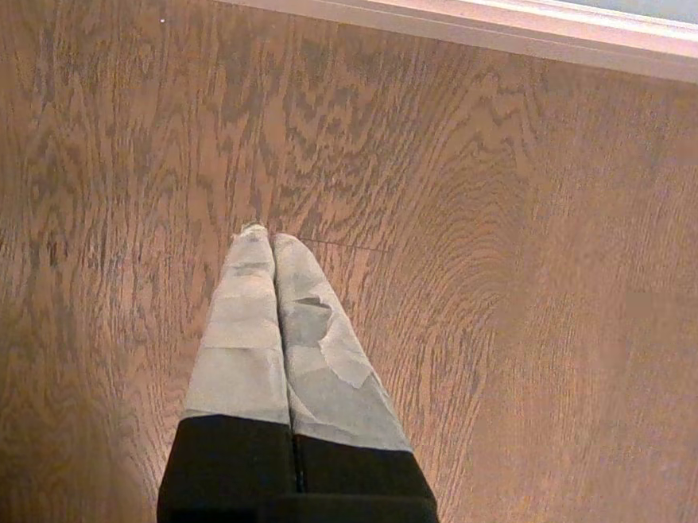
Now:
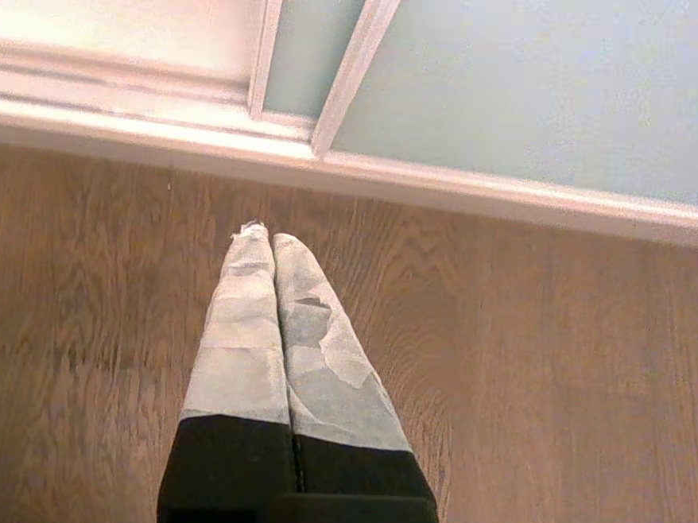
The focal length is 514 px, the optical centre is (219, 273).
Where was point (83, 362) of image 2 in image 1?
[66, 255]
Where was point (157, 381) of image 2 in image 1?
[154, 279]
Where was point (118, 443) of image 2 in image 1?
[112, 346]
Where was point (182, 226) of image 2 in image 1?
[182, 78]
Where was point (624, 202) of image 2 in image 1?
out of view
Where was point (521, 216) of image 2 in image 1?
[641, 67]
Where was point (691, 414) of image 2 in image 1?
out of view
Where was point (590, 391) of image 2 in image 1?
[667, 295]
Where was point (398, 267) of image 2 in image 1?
[462, 138]
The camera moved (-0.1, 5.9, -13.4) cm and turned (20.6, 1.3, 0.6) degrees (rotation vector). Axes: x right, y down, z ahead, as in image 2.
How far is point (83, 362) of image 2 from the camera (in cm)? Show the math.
Match in image 1: (66, 255)
Lens distortion: small
With the camera's turn undone = (66, 255) rotated by (-20.6, -1.3, -0.6) degrees = (45, 448)
Disparity in y = 448 − 362 = 86 px
Pixels from centre = 448 − 273 = 175 px
Depth = (focal length × move down − pixels from centre × move ahead) / disparity = (514 × 5.9 − 175 × (-13.4)) / 86 = (3032.6 − (-2345)) / 86 = 5377.6 / 86 = 62.5 cm
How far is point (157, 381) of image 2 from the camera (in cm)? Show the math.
Match in image 1: (154, 279)
Lens distortion: small
With the camera's turn undone = (154, 279) rotated by (-20.6, -1.3, -0.6) degrees = (138, 474)
Disparity in y = 474 − 381 = 93 px
Pixels from centre = 474 − 273 = 201 px
Depth = (focal length × move down − pixels from centre × move ahead) / disparity = (514 × 5.9 − 201 × (-13.4)) / 93 = (3032.6 − (-2693.4)) / 93 = 5726 / 93 = 61.6 cm
